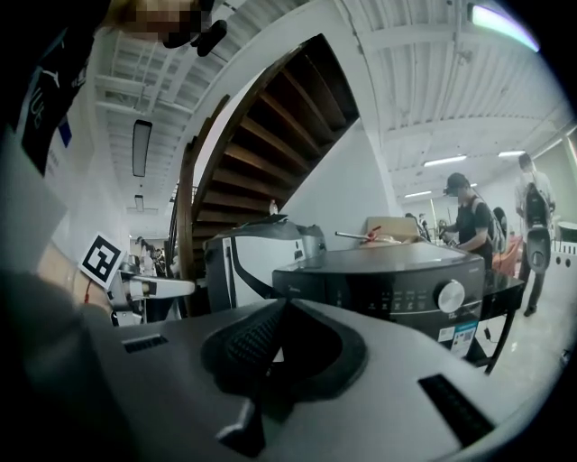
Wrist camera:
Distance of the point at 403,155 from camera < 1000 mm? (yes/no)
No.
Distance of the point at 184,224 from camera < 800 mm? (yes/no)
No.
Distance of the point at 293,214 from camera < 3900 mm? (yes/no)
Yes.
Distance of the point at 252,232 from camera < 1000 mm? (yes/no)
Yes.
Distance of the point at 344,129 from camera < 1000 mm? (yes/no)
No.
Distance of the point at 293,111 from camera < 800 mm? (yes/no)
No.
